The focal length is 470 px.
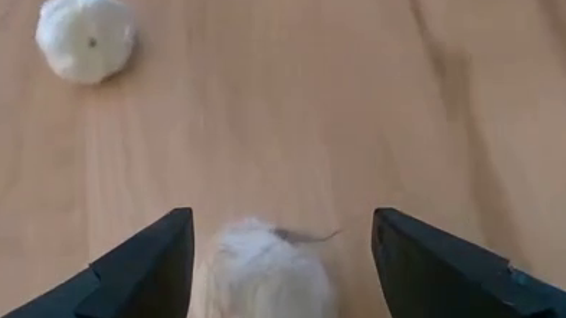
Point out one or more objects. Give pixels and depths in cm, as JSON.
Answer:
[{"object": "whitish garlic bulb", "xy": [261, 302], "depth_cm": 11.8}]

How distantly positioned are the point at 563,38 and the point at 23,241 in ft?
0.717

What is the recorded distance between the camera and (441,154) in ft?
0.564

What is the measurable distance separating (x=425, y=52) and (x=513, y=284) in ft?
0.428

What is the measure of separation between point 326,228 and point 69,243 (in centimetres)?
9.4

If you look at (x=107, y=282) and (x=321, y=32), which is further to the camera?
(x=321, y=32)

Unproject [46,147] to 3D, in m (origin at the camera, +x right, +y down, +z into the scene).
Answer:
(-0.095, -0.005, 0.179)

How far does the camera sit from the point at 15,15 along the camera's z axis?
20.1cm

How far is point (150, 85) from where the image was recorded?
7.33 inches

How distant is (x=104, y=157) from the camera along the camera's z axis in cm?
17.6

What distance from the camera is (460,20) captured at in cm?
19.0

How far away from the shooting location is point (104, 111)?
0.601 feet

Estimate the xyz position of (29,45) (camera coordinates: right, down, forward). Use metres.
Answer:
(-0.112, -0.050, 0.196)

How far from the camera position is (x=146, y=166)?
0.175 m

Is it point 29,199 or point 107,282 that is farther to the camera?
point 29,199

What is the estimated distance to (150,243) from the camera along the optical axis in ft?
0.270

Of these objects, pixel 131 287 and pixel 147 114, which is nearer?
pixel 131 287

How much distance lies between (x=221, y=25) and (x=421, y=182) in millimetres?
102
